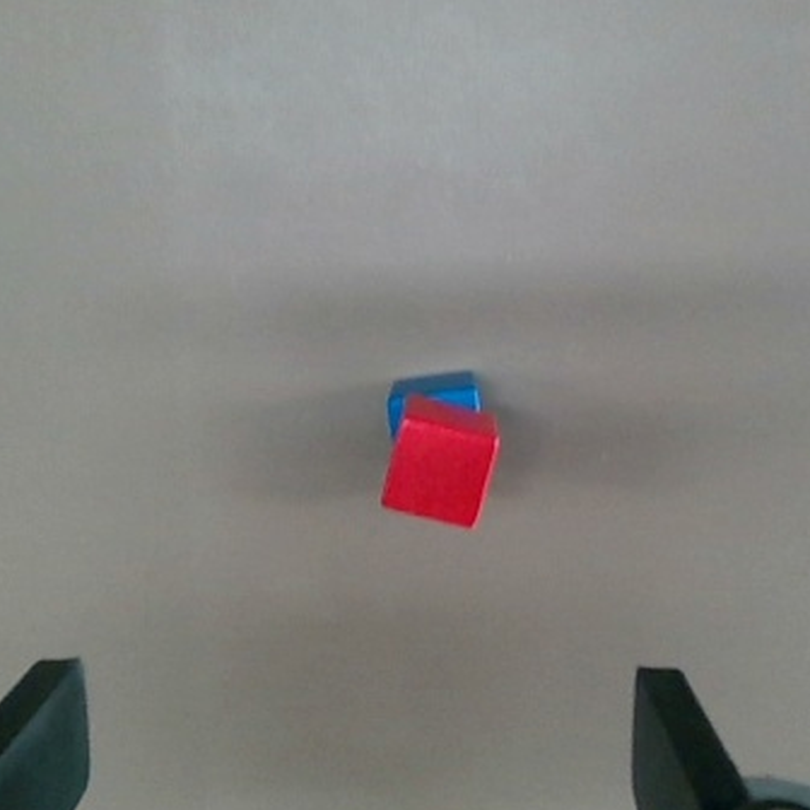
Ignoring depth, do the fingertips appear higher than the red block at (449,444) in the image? No.
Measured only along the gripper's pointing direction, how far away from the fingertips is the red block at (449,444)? 11.6 inches.
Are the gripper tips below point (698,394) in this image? Yes.
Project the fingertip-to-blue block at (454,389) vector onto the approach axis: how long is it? 13.9 inches.
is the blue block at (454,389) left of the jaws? No.
